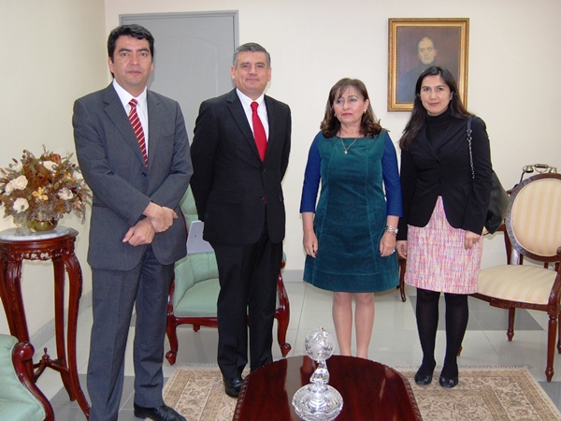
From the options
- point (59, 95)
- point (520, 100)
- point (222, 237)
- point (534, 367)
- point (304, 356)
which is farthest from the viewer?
point (520, 100)

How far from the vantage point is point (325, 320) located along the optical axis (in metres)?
3.87

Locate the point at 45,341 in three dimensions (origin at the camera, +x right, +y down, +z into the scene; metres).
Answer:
(-1.46, 0.82, 3.54)

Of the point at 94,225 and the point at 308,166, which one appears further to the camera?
the point at 308,166

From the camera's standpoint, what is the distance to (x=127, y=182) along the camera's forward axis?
7.11ft

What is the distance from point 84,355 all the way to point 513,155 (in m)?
3.49

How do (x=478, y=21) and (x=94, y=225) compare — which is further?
(x=478, y=21)

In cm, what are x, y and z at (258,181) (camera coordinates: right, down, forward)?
(-10, -13, 258)

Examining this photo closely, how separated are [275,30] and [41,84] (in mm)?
1881

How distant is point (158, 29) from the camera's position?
459 centimetres

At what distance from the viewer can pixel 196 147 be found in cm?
256

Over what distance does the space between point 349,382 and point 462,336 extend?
1085mm

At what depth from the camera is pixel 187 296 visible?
321cm

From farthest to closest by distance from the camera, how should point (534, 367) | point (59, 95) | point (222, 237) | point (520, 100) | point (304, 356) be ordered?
point (520, 100) → point (59, 95) → point (534, 367) → point (222, 237) → point (304, 356)

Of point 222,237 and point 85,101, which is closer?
point 85,101

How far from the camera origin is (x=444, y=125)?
2658 millimetres

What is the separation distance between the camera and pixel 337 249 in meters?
2.67

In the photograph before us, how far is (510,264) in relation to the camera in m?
3.58

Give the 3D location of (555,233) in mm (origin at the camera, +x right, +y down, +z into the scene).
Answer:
(1639, 136, 3387)

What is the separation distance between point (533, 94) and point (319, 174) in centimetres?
261

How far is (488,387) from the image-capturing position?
284cm

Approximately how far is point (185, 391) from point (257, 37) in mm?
2874

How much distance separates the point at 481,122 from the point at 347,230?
79 cm
